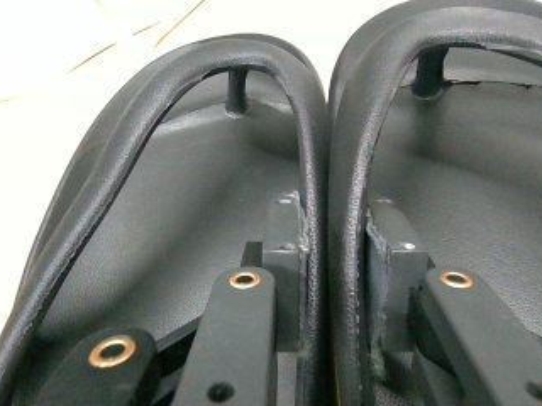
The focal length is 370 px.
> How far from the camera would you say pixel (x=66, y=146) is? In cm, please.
30 cm
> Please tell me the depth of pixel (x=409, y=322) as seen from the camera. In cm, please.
7 cm
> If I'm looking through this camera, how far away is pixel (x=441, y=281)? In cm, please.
7 cm
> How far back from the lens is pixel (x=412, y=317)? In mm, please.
72 mm
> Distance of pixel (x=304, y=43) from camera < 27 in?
yes
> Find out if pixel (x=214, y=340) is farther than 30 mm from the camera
yes
